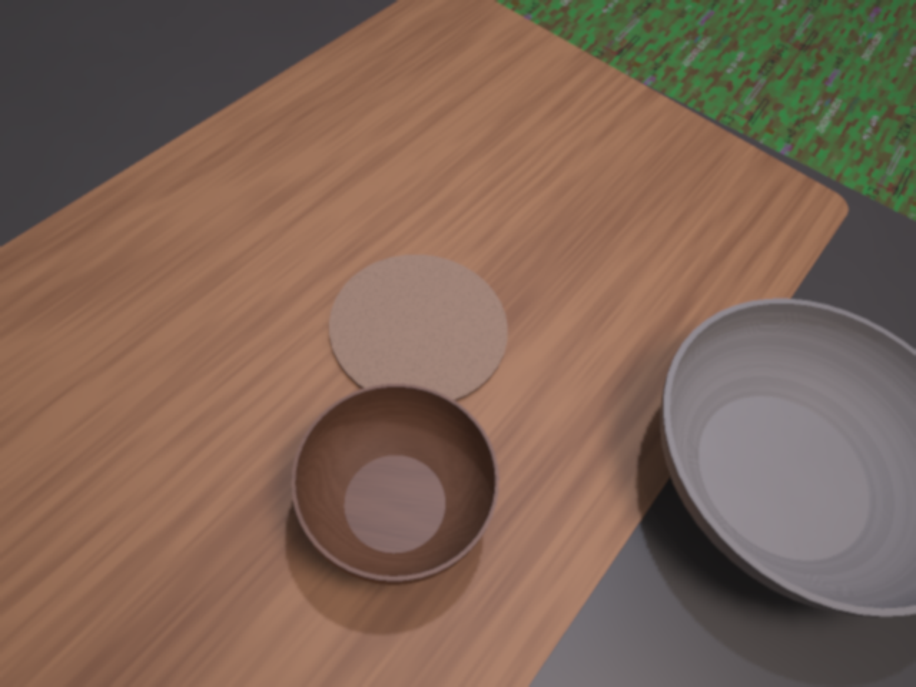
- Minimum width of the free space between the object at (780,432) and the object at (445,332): 3.5 inches
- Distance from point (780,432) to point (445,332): 7.3 inches
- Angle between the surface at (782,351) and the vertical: 40 deg
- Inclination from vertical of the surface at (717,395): 51 deg
